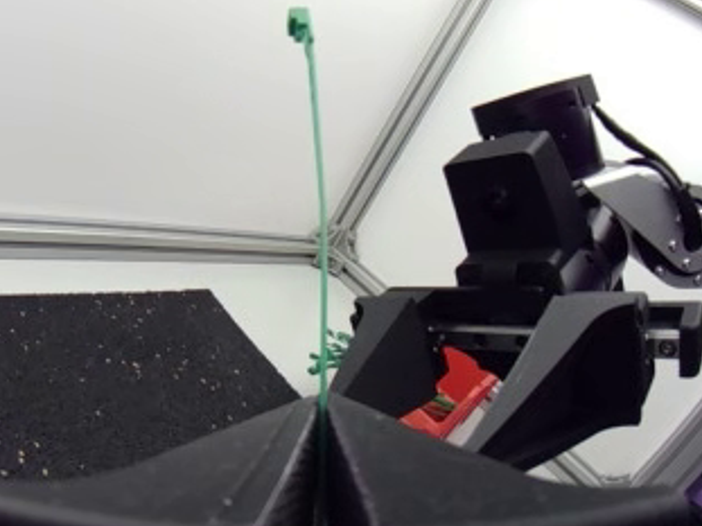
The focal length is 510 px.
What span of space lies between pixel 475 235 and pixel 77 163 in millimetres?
513

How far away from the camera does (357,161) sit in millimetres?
941

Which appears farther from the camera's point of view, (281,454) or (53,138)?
(53,138)

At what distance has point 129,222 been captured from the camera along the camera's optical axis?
2.102 feet

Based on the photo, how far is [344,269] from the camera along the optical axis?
0.969 metres

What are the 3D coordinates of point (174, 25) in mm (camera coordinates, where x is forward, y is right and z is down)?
(527, -201, -279)

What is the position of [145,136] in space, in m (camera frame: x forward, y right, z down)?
(0.595, -0.257, -0.161)

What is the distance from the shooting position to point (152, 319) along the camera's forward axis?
0.533 m

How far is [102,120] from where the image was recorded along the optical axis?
536 millimetres

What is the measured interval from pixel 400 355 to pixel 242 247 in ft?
2.030

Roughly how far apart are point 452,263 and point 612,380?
723mm

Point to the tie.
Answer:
[319,177]

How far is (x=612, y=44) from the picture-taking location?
717 mm

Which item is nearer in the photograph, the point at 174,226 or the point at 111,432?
the point at 111,432

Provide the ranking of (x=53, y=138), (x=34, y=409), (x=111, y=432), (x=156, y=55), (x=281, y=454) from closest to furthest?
(x=281, y=454) < (x=34, y=409) < (x=111, y=432) < (x=53, y=138) < (x=156, y=55)

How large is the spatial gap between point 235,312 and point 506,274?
1.692 ft

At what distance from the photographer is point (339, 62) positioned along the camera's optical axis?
2.469ft

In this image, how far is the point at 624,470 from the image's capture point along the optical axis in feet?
2.287
